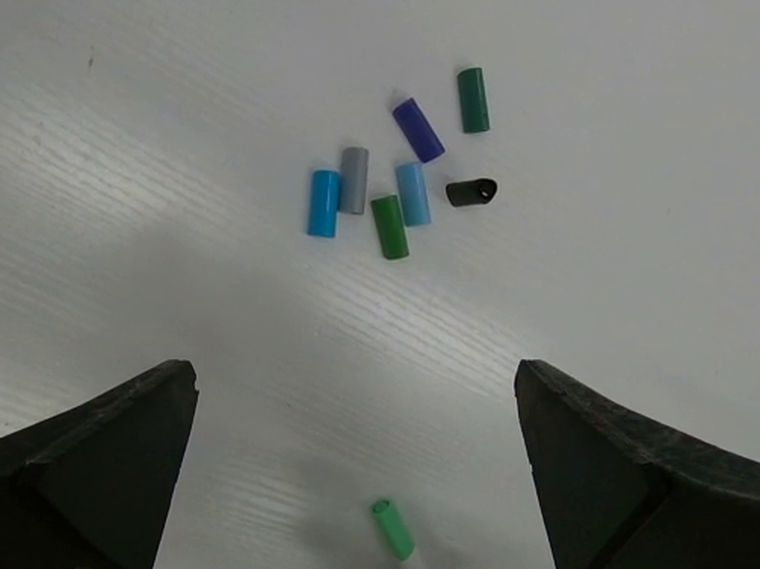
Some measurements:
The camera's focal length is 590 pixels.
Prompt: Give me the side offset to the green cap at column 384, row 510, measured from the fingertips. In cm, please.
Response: Right: 0.9 cm.

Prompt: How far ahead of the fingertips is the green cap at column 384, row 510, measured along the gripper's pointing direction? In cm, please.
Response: Approximately 2.6 cm.

